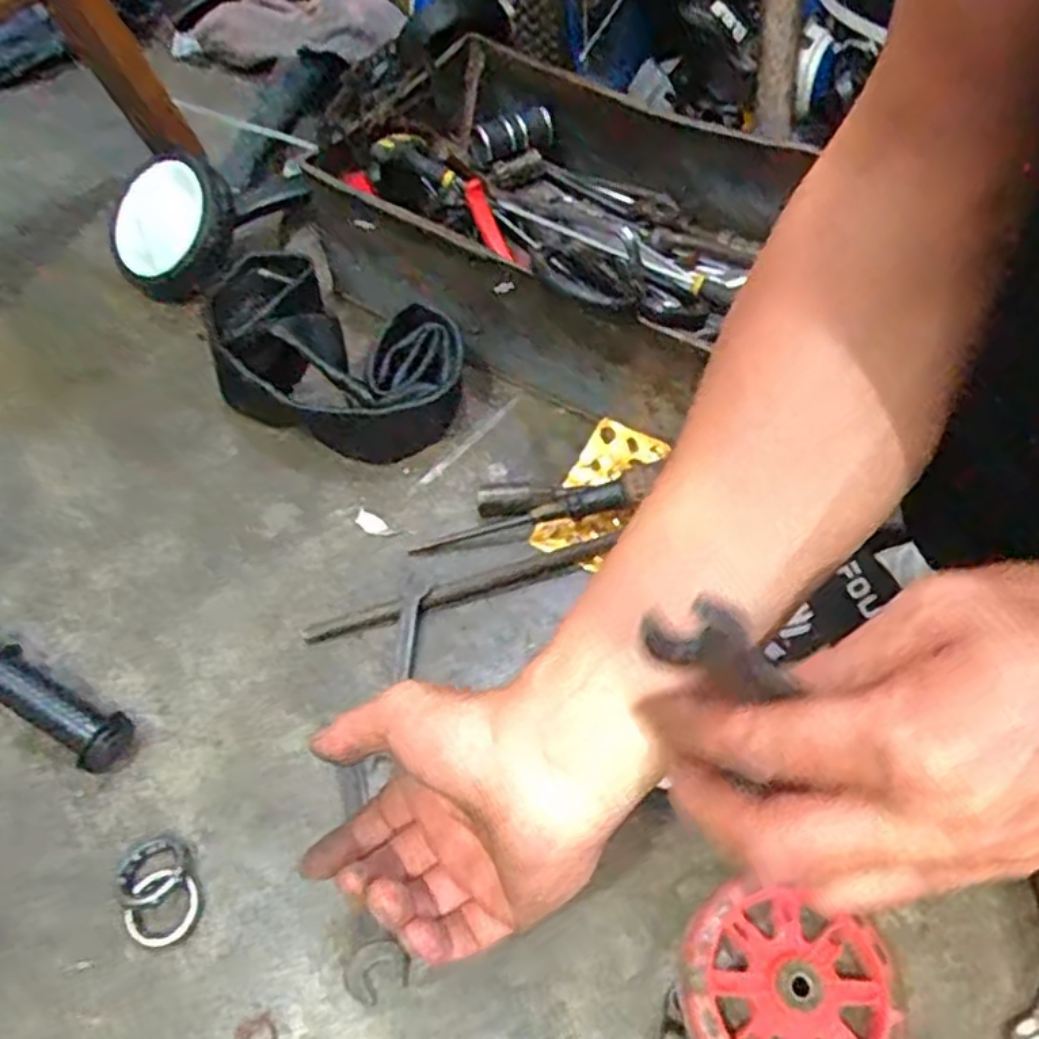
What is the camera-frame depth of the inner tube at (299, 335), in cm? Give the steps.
Opposite edges: (205, 306), (458, 410)
True size across the line of sight ≈ 18.9 cm
Size in pixels = sqrt((458 - 205)^2 + (410 - 306)^2) = 274 px
Focal length ≈ 850 px
Depth = focal length * true size / size in pixels = 850 * 18.9 / 274 = 58.6 cm
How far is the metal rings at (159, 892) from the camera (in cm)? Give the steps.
Opposite edges: (159, 836), (159, 950)
True size across the line of sight ≈ 5.8 cm
Size in pixels = 950 - 836 = 114 px
Depth = focal length * true size / size in pixels = 850 * 5.8 / 114 = 43.2 cm
